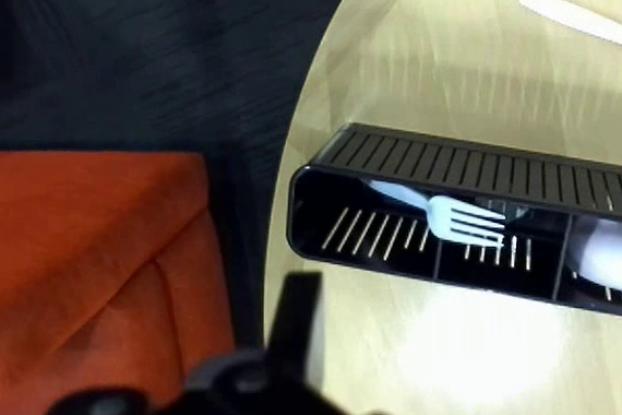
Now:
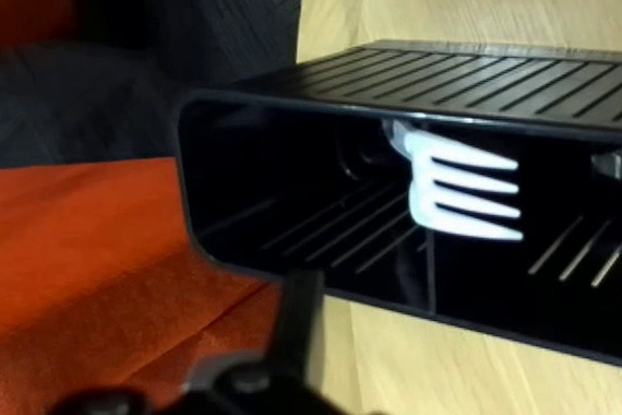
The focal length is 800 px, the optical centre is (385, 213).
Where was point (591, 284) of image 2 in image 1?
[495, 262]
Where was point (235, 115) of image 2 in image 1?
[317, 176]
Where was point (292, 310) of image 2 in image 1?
on the gripper
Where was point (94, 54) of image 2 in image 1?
out of view
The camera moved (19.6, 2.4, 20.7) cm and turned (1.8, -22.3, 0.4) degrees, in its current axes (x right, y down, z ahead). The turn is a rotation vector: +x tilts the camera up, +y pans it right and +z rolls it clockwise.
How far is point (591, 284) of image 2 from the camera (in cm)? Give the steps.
In image 1: (495, 262)
Lens distortion: small
Corrected for the turn = (495, 262) rotated by (-1.8, 22.3, -0.4) degrees = (851, 295)
Disparity in x = 851 − 591 = 260 px
Pixels from centre = 851 − 385 = 466 px
Depth = (focal length × move right − pixels from centre × move ahead) ÷ disparity = (800 × 19.6 − 466 × 20.7) ÷ 260 = (15680 − 9646.2) ÷ 260 = 6033.8 ÷ 260 = 23.2 cm
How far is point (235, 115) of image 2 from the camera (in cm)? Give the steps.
In image 1: (317, 176)
Lens distortion: small
Corrected for the turn = (317, 176) rotated by (-1.8, 22.3, -0.4) degrees = (636, 200)
Disparity in x = 636 − 235 = 401 px
Pixels from centre = 636 − 385 = 251 px
Depth = (focal length × move right − pixels from centre × move ahead) ÷ disparity = (800 × 19.6 − 251 × 20.7) ÷ 401 = (15680 − 5195.7) ÷ 401 = 10484.3 ÷ 401 = 26.1 cm
